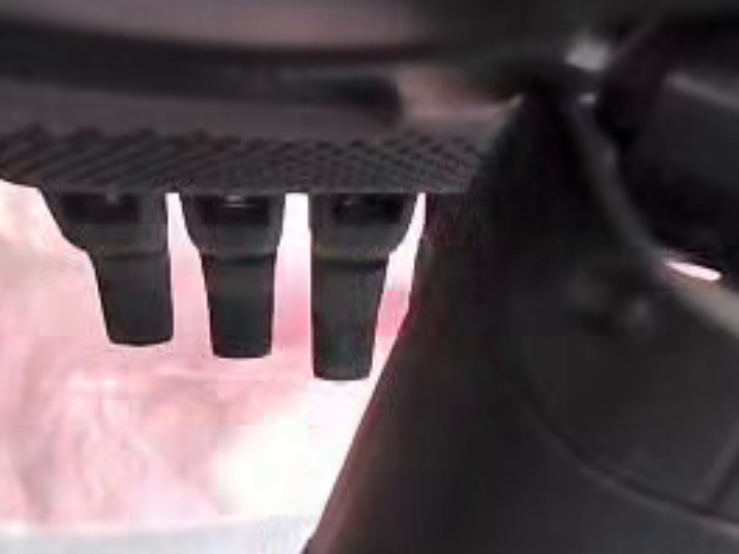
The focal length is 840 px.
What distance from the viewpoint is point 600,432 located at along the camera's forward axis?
5.5cm

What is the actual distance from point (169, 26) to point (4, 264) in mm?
309

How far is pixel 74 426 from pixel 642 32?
347mm

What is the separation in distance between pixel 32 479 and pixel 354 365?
0.240m

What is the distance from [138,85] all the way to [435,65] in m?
0.019

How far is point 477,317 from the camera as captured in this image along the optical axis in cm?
6.2

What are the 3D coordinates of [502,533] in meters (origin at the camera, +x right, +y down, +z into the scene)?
(0.010, 0.019, 0.060)

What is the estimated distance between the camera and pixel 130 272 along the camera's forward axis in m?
0.180

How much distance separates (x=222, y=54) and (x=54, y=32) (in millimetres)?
10

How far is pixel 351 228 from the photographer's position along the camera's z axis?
0.490 ft

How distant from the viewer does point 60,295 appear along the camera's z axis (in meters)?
0.354

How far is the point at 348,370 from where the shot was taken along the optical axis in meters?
0.183

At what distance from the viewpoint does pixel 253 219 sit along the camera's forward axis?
0.495 ft

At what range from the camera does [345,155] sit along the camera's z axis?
8.1cm

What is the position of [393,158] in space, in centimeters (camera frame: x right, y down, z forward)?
(0.2, -1.1, 8.1)

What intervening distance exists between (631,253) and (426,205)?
0.163 feet

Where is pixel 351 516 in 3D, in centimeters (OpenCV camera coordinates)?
(-0.2, 2.2, 7.4)

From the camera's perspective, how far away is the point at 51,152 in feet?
0.266
